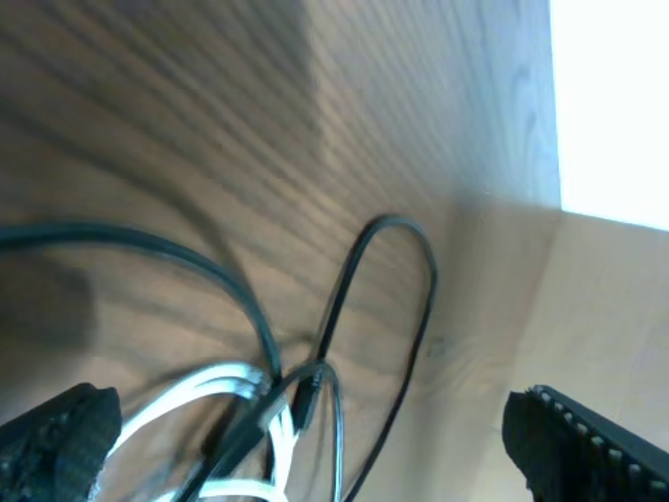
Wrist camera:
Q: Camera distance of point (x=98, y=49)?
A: ~9.1 centimetres
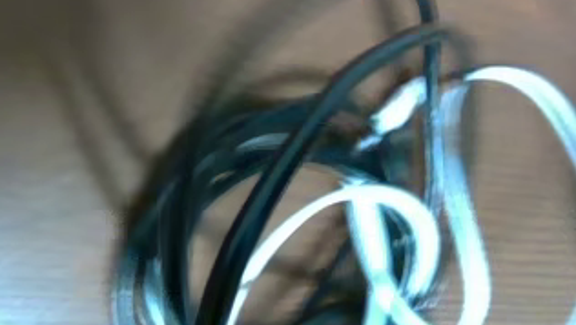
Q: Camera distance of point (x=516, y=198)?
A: ~26.5 centimetres
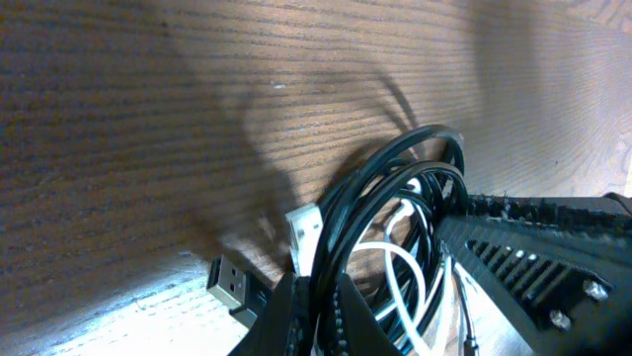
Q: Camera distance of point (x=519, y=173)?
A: ~27.2 centimetres
